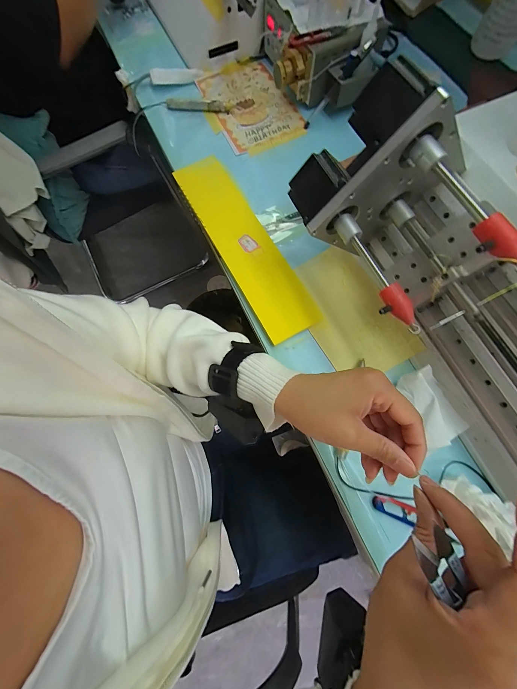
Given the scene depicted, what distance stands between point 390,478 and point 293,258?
0.314 metres

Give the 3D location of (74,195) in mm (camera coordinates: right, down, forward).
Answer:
(-515, -416, 742)

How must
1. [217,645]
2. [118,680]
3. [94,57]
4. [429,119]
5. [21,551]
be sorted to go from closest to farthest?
[21,551] < [118,680] < [429,119] < [94,57] < [217,645]

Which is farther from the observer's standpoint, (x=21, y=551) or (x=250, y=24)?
(x=250, y=24)

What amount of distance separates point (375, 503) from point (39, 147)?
976mm

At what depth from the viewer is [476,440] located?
315mm

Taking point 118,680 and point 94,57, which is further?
point 94,57

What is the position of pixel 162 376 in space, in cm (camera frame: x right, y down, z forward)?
(-11.9, 4.0, 32.8)

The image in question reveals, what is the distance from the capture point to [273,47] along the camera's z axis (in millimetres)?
533

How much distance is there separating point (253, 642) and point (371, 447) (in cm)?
109.5

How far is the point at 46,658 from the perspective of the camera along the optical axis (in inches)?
5.97

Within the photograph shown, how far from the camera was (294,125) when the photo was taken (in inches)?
19.51

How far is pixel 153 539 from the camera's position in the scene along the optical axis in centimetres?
25.2

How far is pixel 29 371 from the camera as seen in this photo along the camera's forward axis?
0.596 ft

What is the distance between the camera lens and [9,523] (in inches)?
6.09

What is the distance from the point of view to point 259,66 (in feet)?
1.792

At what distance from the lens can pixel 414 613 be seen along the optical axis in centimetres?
14.5

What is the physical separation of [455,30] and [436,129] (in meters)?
0.768

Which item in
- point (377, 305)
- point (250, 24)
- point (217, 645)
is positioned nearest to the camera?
point (377, 305)

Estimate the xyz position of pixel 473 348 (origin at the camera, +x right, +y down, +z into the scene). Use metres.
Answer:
(0.237, 0.005, 0.292)

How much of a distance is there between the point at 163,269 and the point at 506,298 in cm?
135.3

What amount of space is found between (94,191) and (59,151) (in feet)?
0.468

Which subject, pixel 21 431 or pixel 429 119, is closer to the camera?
pixel 21 431
